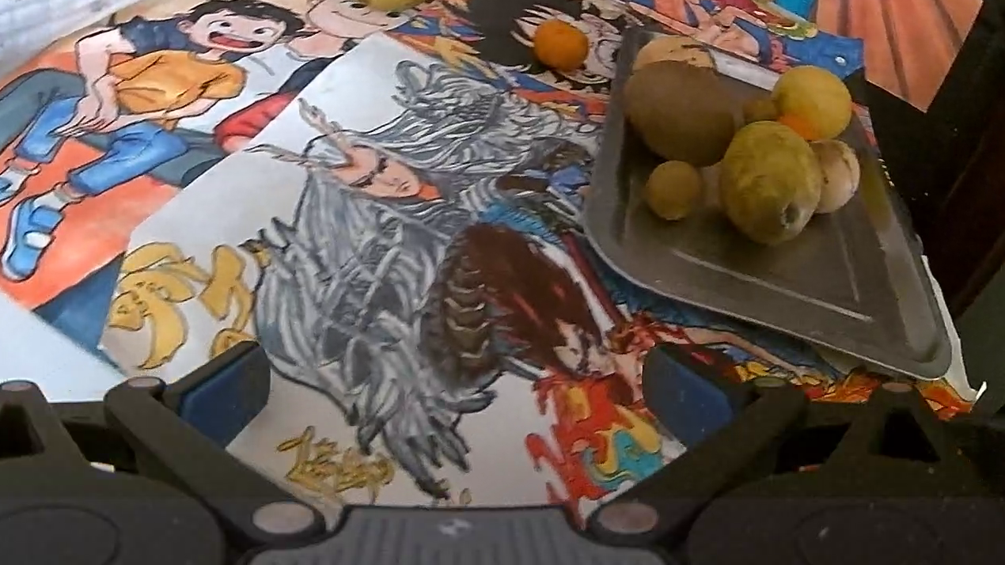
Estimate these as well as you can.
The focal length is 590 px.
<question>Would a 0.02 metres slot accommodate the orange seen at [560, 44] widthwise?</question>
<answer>No.</answer>
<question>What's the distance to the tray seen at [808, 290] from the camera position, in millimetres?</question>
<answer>245 millimetres.</answer>
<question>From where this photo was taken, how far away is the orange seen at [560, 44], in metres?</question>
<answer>0.357 metres.</answer>
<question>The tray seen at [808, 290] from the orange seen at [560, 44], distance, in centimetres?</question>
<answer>20.9 centimetres.</answer>
